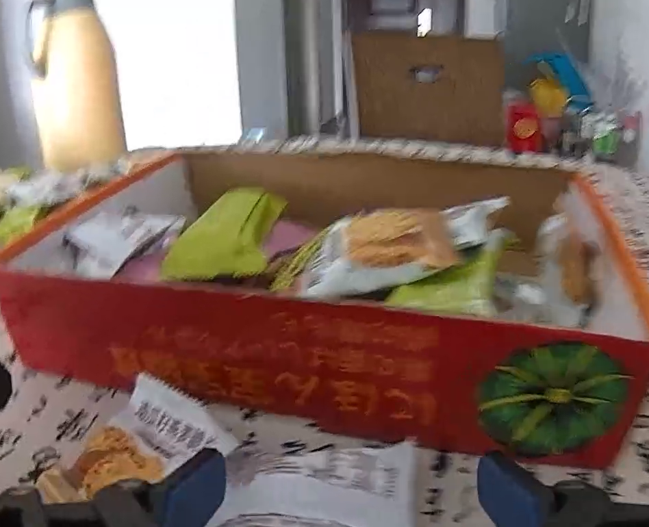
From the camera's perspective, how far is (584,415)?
0.557ft

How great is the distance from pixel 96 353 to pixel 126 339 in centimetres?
2.7

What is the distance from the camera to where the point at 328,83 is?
172.14 inches

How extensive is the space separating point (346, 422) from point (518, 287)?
6.57 inches

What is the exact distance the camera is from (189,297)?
7.73 inches

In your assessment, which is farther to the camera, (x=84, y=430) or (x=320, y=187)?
(x=320, y=187)

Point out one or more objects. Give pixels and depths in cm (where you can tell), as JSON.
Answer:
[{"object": "white packet", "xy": [324, 508]}, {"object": "red cardboard box", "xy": [283, 351], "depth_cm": 19.5}]

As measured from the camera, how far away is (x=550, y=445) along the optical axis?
0.181 meters

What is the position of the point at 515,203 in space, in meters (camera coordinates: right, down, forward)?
(0.141, -0.048, 0.361)

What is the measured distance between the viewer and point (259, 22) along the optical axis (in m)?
2.936

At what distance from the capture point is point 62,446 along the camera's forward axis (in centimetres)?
20.9

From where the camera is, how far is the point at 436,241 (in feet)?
0.776

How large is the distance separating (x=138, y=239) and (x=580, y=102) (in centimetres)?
256.0

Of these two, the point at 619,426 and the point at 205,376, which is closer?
the point at 619,426

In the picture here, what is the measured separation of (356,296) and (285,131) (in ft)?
11.492

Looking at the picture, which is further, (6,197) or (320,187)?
(6,197)

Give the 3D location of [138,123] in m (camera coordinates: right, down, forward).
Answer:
(-1.156, -0.901, 2.968)

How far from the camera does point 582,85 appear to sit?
7.449 ft
